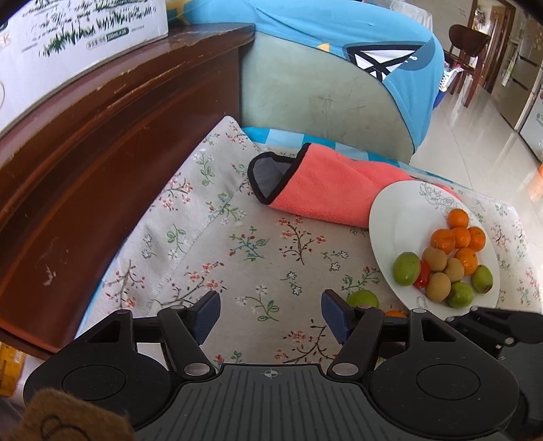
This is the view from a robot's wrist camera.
Does the camera see the surface at (189, 68) from a shorter distance than the surface at (69, 177)? Write 1 for yes and 0 for no. -> 0
what depth is the surface at (151, 165) at
Use centimeters. Roughly is fine. Spell it out. -> twenty-three centimetres
Guess how far the surface at (268, 395) is from the lens. Use centimeters. Roughly is fine. Spell it out. -> five centimetres
What's the distance between the surface at (151, 165) and the surface at (446, 148) in centimeters? Roughly is fine. Spell it out. -> one hundred forty centimetres
